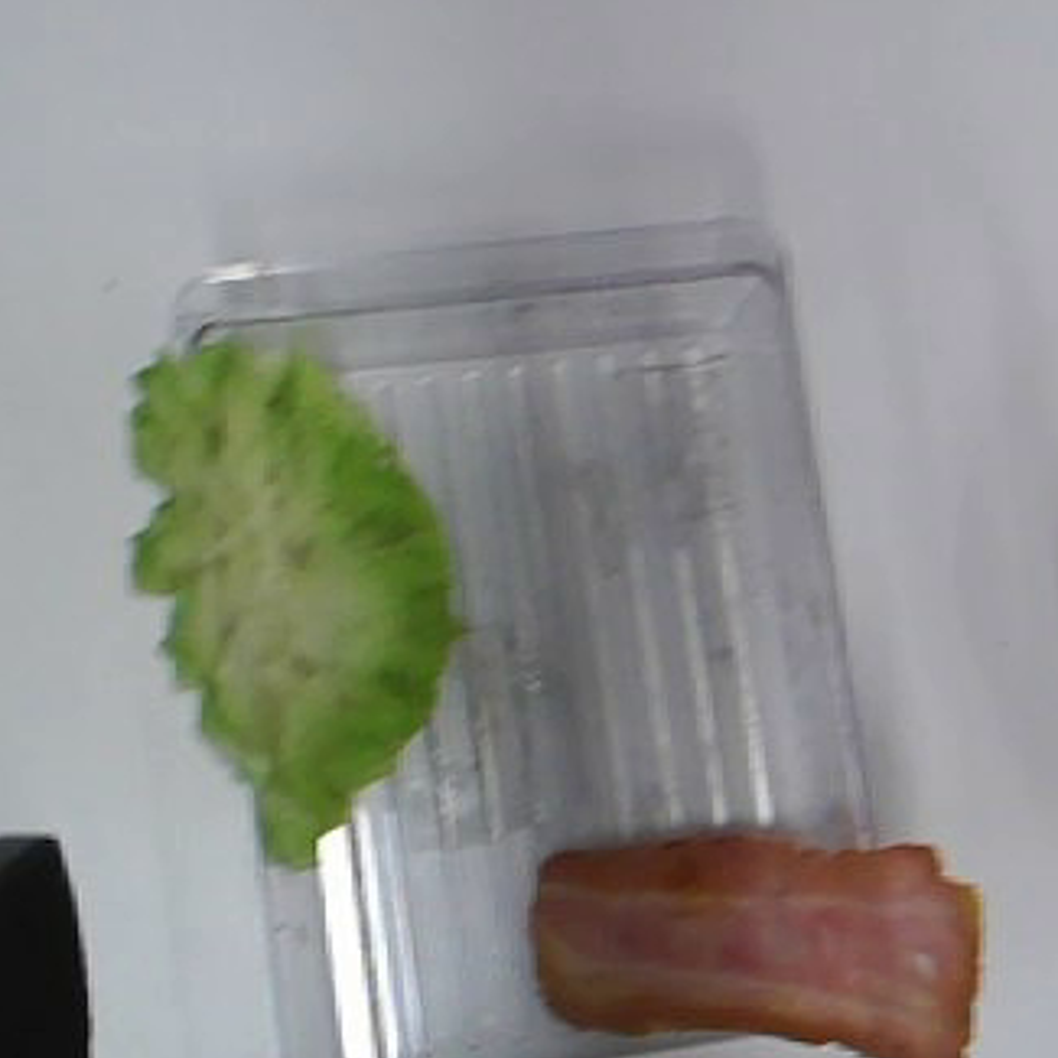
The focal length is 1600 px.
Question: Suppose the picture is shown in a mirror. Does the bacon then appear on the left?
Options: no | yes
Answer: yes

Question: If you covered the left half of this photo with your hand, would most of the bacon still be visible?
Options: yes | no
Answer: yes

